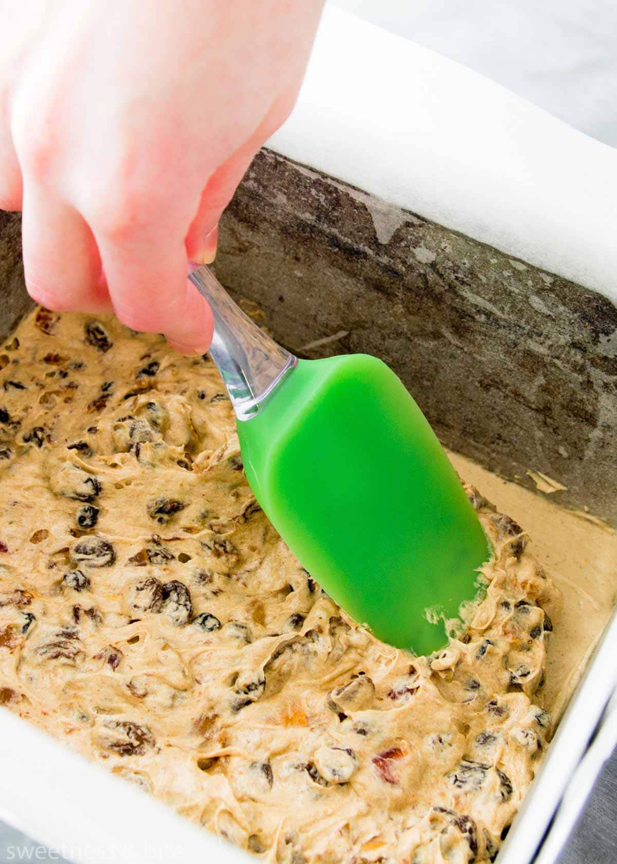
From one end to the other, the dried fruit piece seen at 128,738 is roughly 0.6 in.
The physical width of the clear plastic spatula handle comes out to 0.7 in.
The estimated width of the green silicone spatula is 2.1 in.
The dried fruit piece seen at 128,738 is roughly 0.3 in across.
